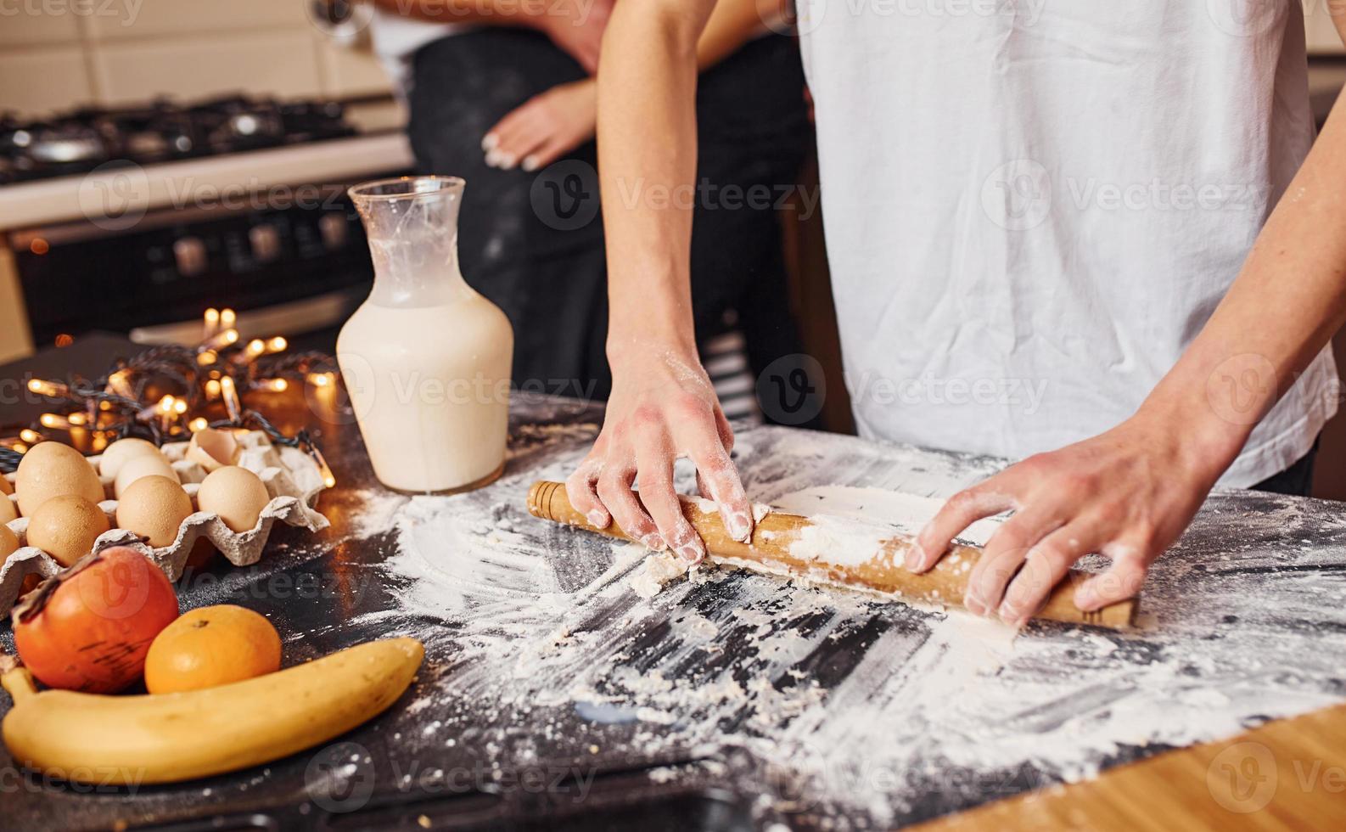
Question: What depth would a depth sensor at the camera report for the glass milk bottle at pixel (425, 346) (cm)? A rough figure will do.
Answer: 108

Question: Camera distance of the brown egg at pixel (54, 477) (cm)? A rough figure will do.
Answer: 103

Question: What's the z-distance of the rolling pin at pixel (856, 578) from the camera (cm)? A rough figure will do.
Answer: 93

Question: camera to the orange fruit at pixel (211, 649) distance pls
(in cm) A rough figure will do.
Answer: 86

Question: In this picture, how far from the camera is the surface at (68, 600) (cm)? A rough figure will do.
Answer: 87

